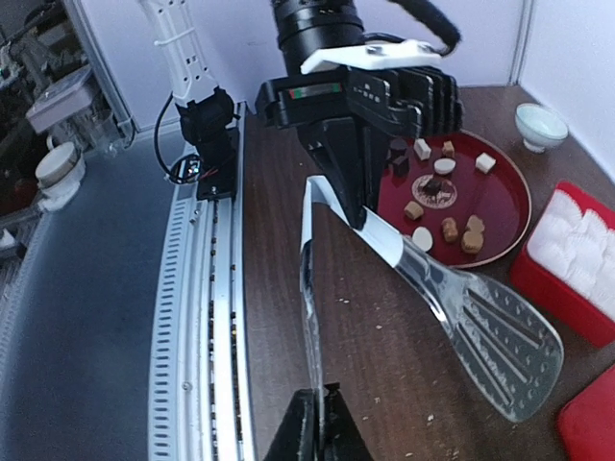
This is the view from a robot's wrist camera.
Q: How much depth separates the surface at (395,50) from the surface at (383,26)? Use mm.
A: 484mm
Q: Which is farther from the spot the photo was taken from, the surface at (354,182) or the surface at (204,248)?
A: the surface at (204,248)
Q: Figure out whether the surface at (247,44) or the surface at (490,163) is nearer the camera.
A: the surface at (490,163)
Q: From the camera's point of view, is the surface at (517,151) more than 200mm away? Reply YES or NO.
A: YES
